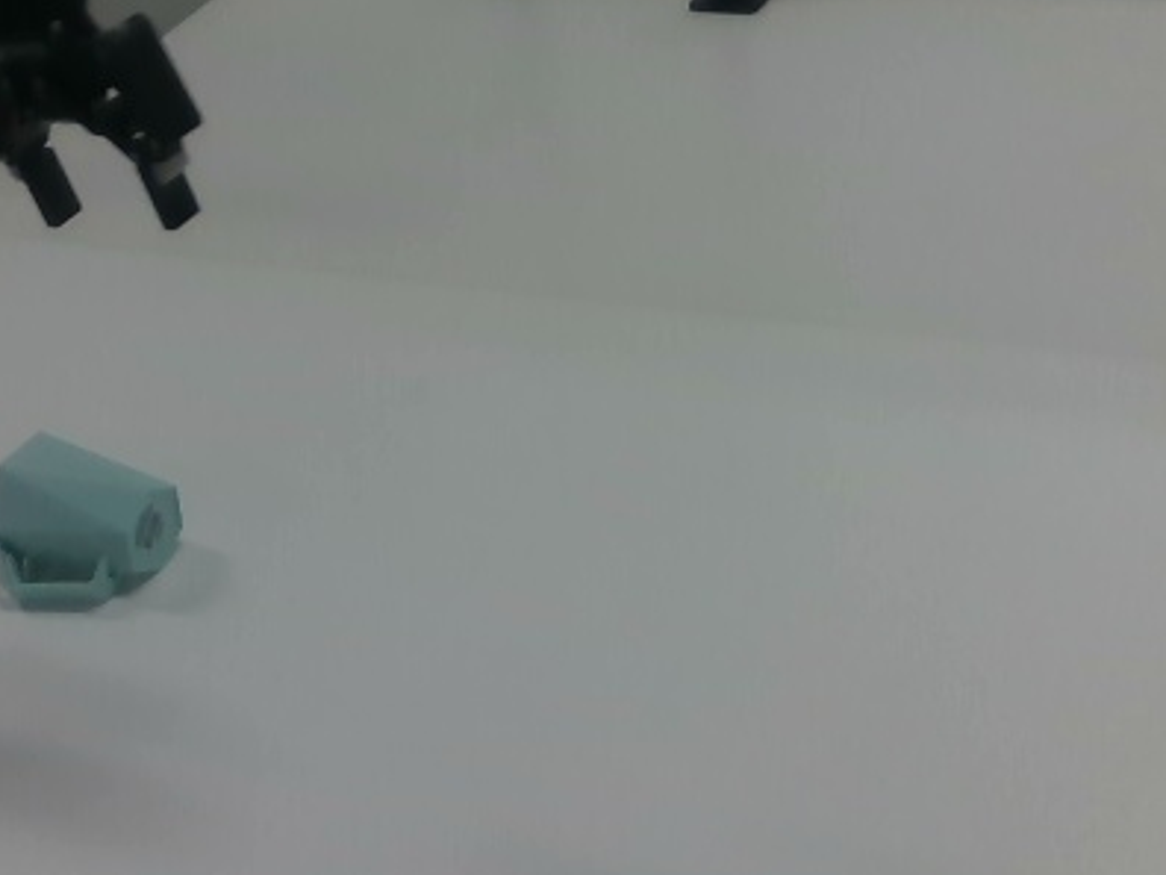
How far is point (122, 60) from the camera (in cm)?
81.6
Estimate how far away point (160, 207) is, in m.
0.86
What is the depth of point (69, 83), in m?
0.84
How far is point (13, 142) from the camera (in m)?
0.90
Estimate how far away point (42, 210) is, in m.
0.92
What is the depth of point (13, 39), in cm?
85.2
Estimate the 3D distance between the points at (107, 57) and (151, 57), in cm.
2.1
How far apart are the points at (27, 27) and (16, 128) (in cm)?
6.8
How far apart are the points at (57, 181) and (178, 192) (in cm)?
9.6
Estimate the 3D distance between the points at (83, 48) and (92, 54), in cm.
1.9
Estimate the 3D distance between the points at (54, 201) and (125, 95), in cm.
12.2
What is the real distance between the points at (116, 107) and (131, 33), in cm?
4.3
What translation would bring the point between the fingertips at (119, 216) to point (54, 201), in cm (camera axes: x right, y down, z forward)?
-3.8, -1.0, 2.0
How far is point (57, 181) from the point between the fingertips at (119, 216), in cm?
4.7
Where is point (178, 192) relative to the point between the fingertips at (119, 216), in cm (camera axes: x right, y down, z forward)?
3.6, -0.7, -4.1
